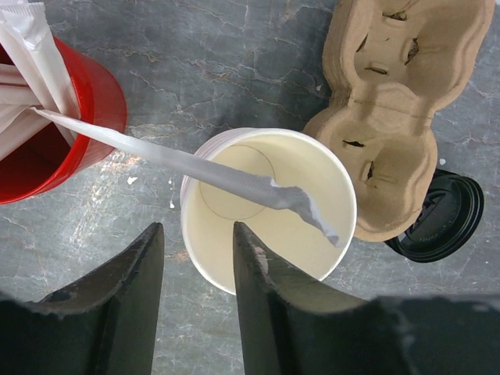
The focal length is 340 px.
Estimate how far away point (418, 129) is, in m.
0.268
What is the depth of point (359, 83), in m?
0.261
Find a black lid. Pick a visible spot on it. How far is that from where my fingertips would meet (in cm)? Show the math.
Where the fingertips would meet: pixel (197, 231), depth ~ 14.9 cm
Black lid: pixel (436, 236), depth ~ 34.2 cm
Ahead = object depth - fingertip depth = 34.2 - 14.9 = 19.3 cm
Right of the fingertips ~ 24.2 cm
Down from the fingertips ~ 3.0 cm
Distance = sqrt(ahead**2 + right**2 + down**2) = sqrt(19.3**2 + 24.2**2 + 3.0**2) = 31.1 cm
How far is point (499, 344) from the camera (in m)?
0.031
